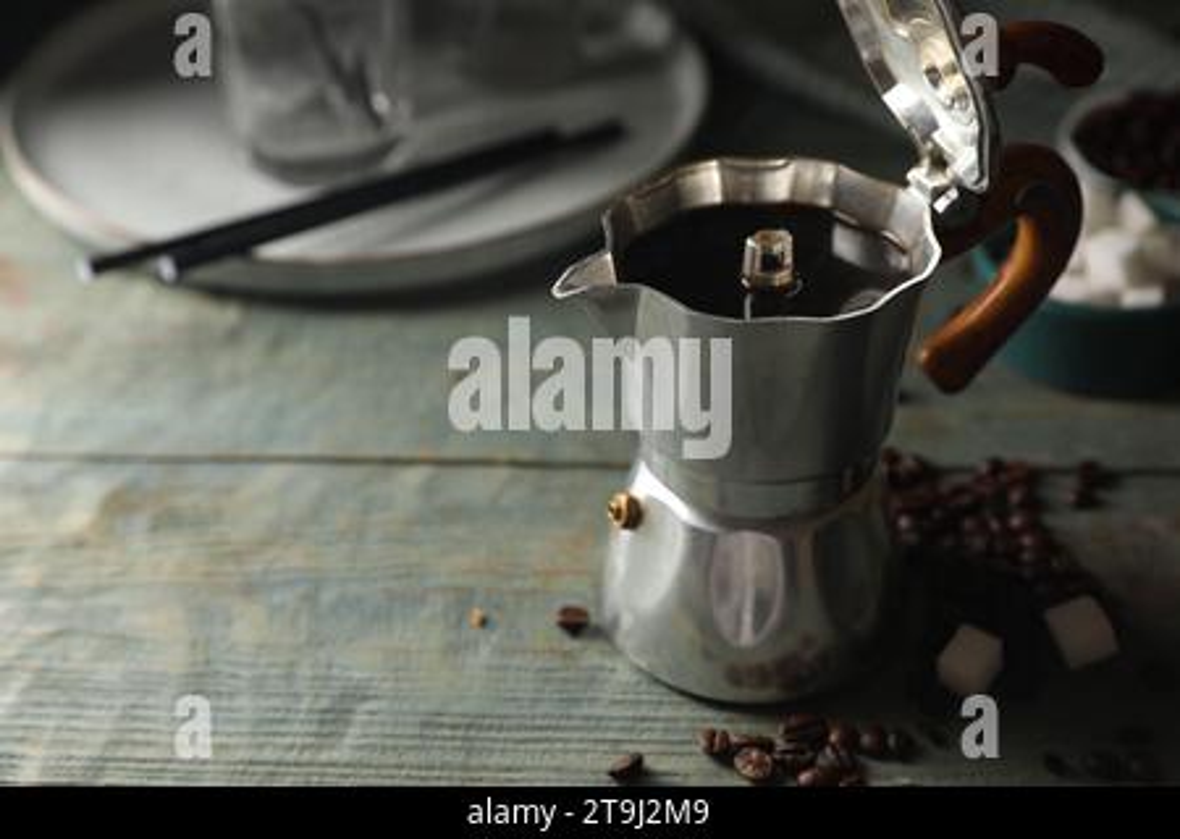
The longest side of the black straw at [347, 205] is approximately 7.4 inches.
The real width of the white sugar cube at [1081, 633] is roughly 0.6 inches.
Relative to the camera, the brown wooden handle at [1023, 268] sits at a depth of 28.6 inches.
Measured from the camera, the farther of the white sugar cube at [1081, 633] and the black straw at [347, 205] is the black straw.
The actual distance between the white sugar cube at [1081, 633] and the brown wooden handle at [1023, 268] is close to 4.1 inches.
